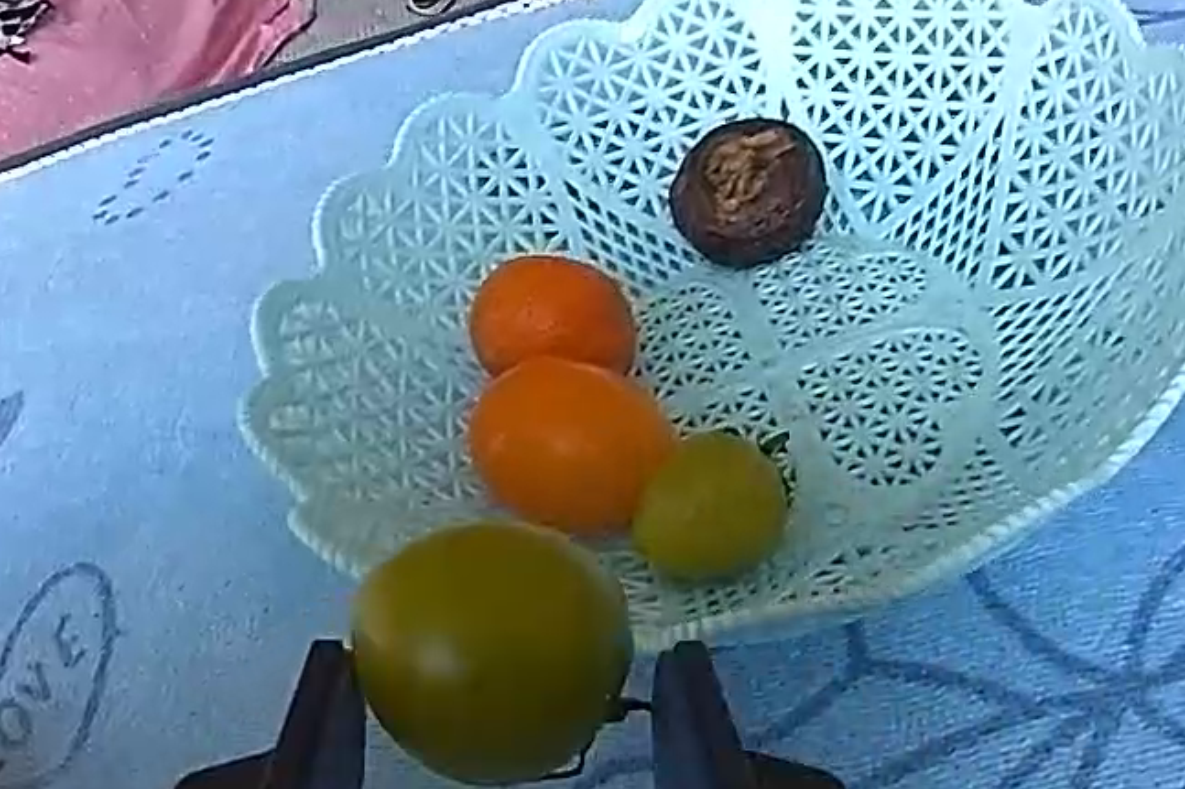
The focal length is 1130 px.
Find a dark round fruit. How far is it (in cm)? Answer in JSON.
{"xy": [746, 187], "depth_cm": 27.6}
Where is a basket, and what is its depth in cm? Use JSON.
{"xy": [1044, 77], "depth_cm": 24.4}
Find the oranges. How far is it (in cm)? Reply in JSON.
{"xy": [568, 443], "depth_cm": 22.9}
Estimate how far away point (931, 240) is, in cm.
27.1
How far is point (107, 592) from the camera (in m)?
0.288
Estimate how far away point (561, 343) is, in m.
0.254
